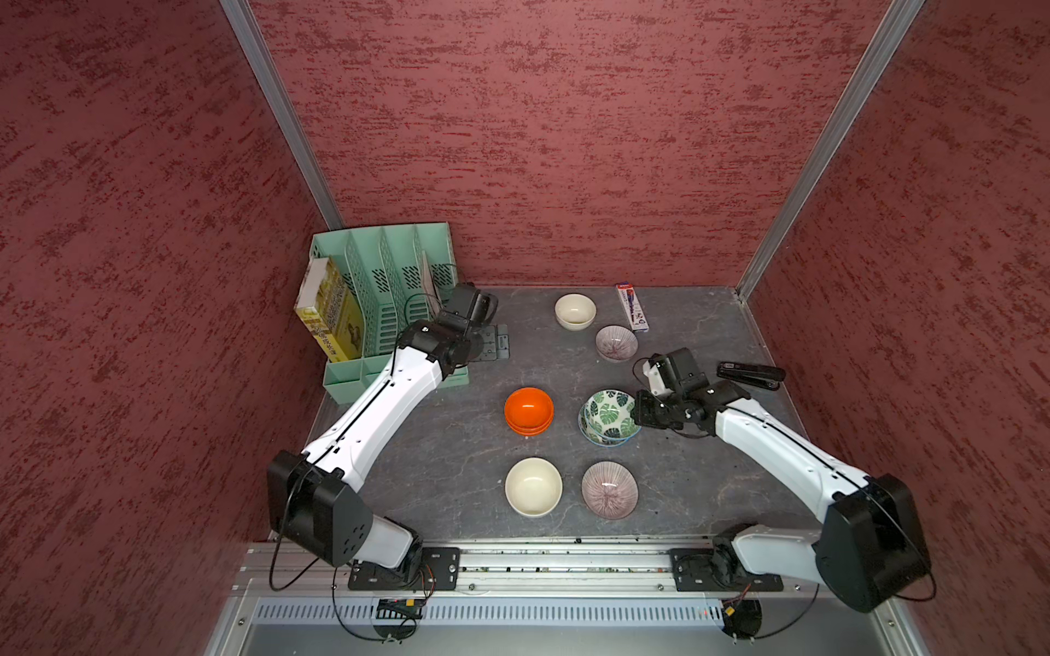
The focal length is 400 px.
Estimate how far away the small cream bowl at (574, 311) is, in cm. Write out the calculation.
Real span ≈ 12.1 cm
Edges: (553, 311), (596, 311)
Apparent span = 596 - 553 = 43 px
Distance from the camera = focal length × real span / apparent span = 400 × 12.1 / 43 = 112.6 cm
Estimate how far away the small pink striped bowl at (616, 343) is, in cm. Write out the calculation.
Real span ≈ 11.6 cm
Edges: (594, 343), (638, 343)
Apparent span = 638 - 594 = 44 px
Distance from the camera = focal length × real span / apparent span = 400 × 11.6 / 44 = 105.5 cm
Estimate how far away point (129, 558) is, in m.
0.545
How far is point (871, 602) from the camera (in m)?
0.413
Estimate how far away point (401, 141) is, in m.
0.911
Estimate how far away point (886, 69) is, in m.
0.770
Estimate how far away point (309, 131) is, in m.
0.896
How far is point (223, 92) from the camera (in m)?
0.707
